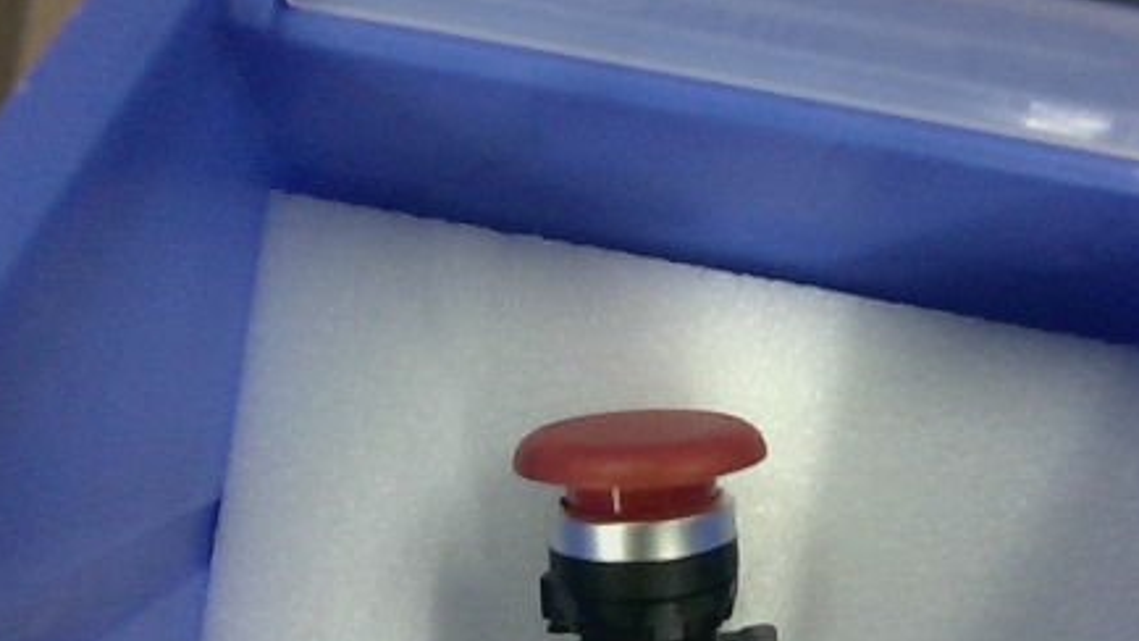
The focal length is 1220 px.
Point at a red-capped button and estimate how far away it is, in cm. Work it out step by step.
Location: (628, 463)
Opposite edges: (515, 466), (749, 466)
Size in pixels = 749 - 515 = 234 px
Physical size ≈ 3.6 cm
Distance = focal length · physical size / size in pixels = 1220 · 3.6 / 234 = 18.8 cm
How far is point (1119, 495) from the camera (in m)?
0.213
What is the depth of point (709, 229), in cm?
20.0
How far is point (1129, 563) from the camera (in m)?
0.213
